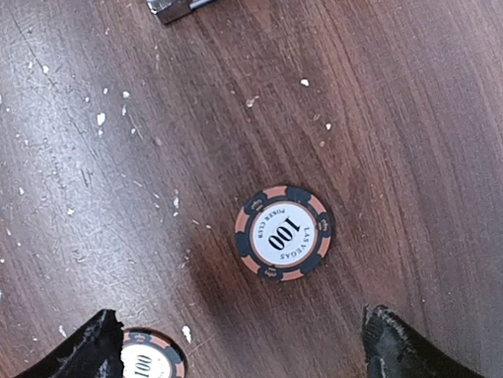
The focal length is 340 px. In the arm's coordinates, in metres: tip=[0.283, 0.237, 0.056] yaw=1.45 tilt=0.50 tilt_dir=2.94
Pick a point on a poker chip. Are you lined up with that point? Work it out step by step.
Poker chip: pixel (283, 224)
Where the gripper would land: (238, 285)
Error right in the picture ≈ 0.019 m
Error up in the picture ≈ 0.027 m
Picture right, in the arm's axes = (cos(yaw), sin(yaw)) = (cos(1.45), sin(1.45)) = (0.121, 0.993)
Picture up, in the arm's axes = (-sin(yaw), cos(yaw)) = (-0.993, 0.121)
Move = error right · picture right + error up · picture up = 0.019 · (0.121, 0.993) + 0.027 · (-0.993, 0.121) = (-0.025, 0.022) m
Target = tip + move = (0.283, 0.237) + (-0.025, 0.022) = (0.258, 0.259) m
Length of the move = √((-0.025)² + 0.022²) = 0.033 m
Lined up (within 0.02 m)? 0.033 ≥ 0.02, so no
